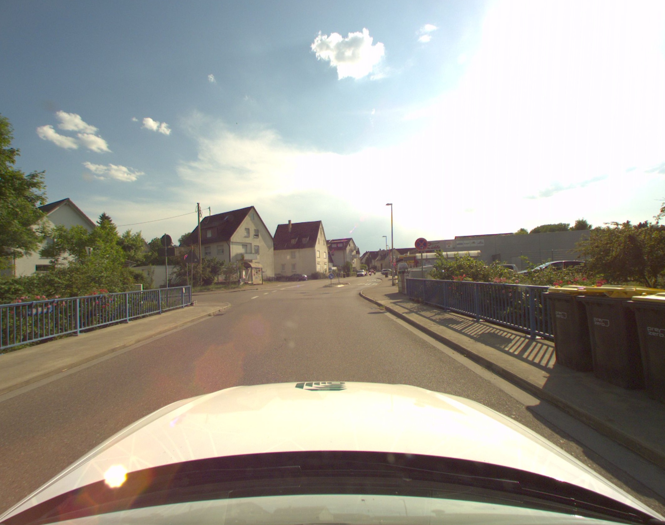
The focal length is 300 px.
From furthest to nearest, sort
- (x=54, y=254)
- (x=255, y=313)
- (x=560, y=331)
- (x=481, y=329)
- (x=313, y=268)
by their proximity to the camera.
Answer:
(x=313, y=268), (x=54, y=254), (x=255, y=313), (x=481, y=329), (x=560, y=331)

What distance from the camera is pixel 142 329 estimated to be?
8.29 meters

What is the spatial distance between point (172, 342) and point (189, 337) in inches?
21.4

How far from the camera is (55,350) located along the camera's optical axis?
608 cm

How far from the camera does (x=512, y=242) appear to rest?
35.4 m

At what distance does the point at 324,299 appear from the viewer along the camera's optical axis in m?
15.9

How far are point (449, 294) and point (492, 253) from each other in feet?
98.4

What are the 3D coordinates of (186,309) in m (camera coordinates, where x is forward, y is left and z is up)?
(12.86, 6.39, -2.01)

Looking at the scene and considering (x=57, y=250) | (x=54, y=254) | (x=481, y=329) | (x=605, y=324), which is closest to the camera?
(x=605, y=324)

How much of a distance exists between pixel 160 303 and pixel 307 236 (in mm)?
52864

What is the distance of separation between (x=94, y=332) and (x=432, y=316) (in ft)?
30.9

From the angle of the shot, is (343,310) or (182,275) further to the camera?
(182,275)

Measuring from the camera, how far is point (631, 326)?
11.3ft

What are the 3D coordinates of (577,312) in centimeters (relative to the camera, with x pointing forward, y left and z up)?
(416, -320, -65)

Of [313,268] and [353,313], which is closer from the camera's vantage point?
[353,313]

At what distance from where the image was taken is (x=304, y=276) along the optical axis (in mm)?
57425

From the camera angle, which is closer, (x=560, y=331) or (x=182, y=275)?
(x=560, y=331)

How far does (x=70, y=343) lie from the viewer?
6.75 meters

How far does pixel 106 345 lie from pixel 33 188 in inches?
451

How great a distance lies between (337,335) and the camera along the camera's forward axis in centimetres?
711

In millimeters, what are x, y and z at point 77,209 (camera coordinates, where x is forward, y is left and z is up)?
(31338, 27623, 5634)

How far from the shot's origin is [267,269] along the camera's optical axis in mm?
50324

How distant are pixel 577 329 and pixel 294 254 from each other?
61243 millimetres
